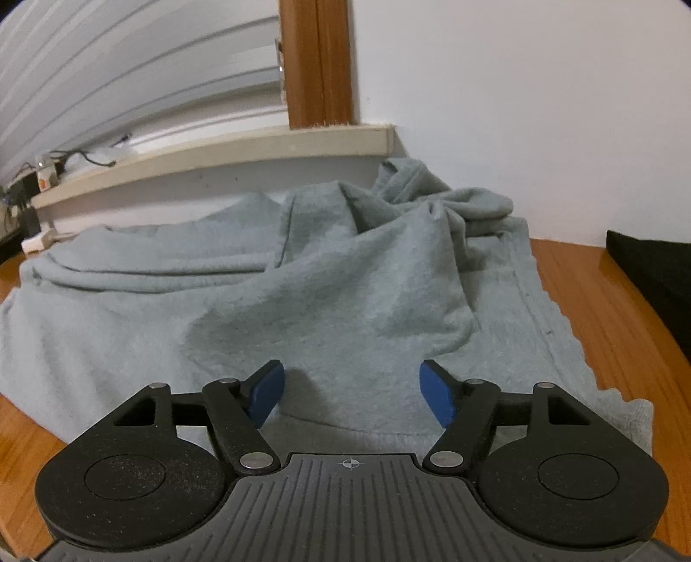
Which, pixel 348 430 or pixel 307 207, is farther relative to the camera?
pixel 307 207

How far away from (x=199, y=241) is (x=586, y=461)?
1.179ft

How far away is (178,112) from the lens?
0.420 metres

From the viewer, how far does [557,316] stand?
0.190 metres

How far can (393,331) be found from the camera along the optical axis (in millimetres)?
184

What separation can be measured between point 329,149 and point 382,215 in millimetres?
127

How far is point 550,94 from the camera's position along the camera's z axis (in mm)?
251

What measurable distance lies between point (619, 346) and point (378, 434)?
0.186m

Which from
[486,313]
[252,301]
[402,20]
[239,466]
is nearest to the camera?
[239,466]

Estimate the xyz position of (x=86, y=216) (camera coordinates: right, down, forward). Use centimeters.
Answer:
(-53.2, -14.8, 46.6)

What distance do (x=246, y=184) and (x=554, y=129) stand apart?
0.374 m

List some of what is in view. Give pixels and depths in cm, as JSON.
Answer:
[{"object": "grey-green garment", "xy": [259, 303], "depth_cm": 16.8}, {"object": "pale ledge", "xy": [216, 156], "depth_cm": 32.5}, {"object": "white wall", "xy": [496, 108], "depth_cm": 27.7}, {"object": "wooden post", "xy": [319, 65], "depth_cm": 27.8}]

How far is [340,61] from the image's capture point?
0.899ft

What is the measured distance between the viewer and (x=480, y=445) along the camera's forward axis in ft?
0.208

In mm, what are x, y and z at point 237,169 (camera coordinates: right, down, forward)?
(-148, -153, 372)

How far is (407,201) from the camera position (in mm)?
261

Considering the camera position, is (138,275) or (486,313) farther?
(138,275)

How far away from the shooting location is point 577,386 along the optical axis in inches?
5.45
